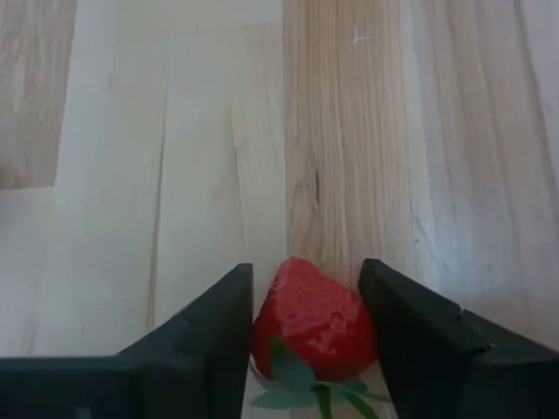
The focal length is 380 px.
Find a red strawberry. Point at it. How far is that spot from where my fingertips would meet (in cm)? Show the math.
Where the fingertips would meet: at (310, 275), depth: about 10.9 cm
Red strawberry: at (313, 314), depth: about 8.7 cm
Ahead = object depth - fingertip depth = 8.7 - 10.9 = -2.2 cm
Right of the fingertips: about -0.1 cm
Down from the fingertips: about 0.5 cm
Distance = sqrt(ahead^2 + right^2 + down^2) = sqrt((-2.2)^2 + (-0.1)^2 + 0.5^2) = 2.3 cm
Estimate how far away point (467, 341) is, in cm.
6.1
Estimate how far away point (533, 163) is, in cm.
10.9
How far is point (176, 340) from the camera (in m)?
0.063
